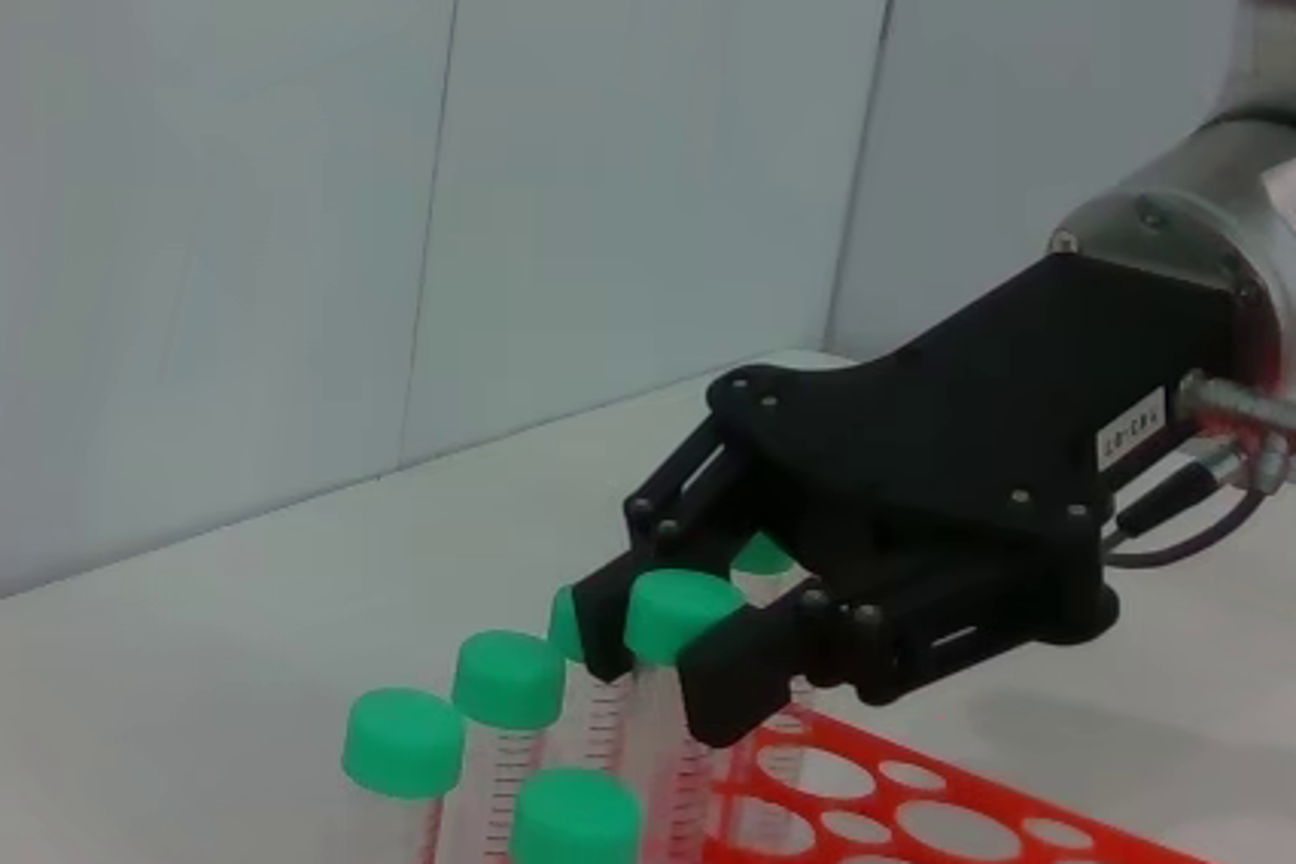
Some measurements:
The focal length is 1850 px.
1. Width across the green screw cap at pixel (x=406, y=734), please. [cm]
Somewhere near 2 cm.
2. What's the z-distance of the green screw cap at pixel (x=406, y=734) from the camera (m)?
It's about 0.32 m away.
